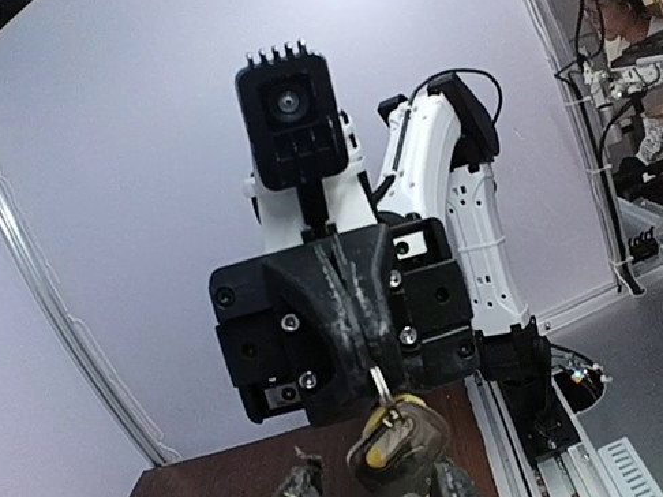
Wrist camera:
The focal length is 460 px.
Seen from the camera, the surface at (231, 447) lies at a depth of 81.8 cm.
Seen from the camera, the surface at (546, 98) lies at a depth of 63.2 cm.
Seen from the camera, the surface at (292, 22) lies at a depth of 64.1 cm.
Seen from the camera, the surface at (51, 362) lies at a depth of 78.0 cm.
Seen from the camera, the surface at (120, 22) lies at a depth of 66.3 cm.
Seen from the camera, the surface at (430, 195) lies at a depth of 36.8 cm.
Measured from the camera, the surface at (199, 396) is 86.2 cm away.
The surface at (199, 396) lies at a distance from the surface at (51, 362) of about 31.3 cm.
